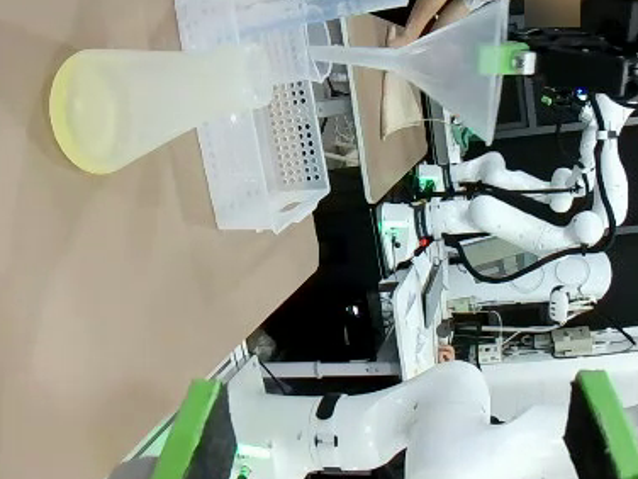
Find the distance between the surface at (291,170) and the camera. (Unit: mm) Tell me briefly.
It's roughly 855 mm from the lens.
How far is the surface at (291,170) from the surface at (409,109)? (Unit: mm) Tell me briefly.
My estimate is 1714 mm.
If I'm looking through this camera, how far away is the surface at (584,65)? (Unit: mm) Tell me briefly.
Approximately 389 mm.
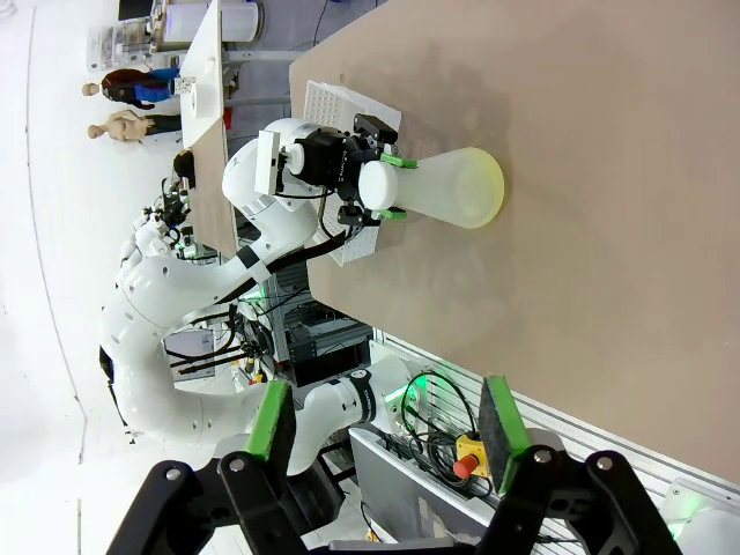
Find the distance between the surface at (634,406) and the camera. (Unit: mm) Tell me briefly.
It's roughly 389 mm from the lens.
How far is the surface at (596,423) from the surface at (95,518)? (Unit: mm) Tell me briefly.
My estimate is 4024 mm.
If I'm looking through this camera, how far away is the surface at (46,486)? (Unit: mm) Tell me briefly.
Approximately 2909 mm.
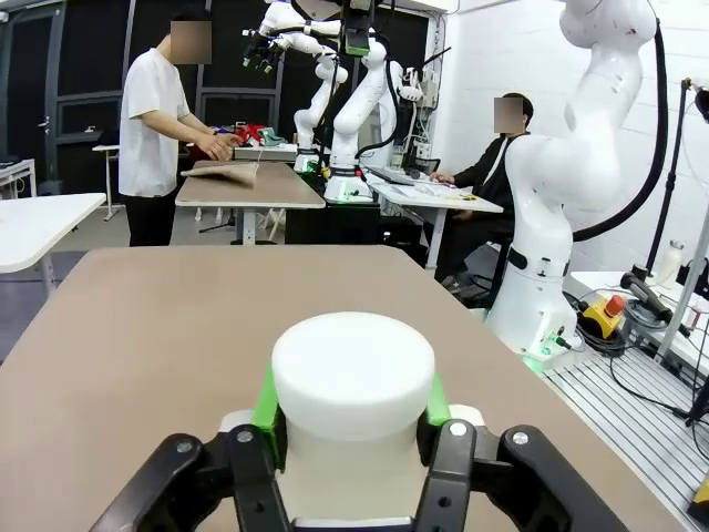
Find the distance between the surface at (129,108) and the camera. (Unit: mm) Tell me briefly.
It's roughly 1362 mm from the lens.
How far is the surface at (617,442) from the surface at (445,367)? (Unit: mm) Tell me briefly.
My estimate is 350 mm.
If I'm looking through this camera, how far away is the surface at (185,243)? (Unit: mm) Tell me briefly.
Approximately 3370 mm.
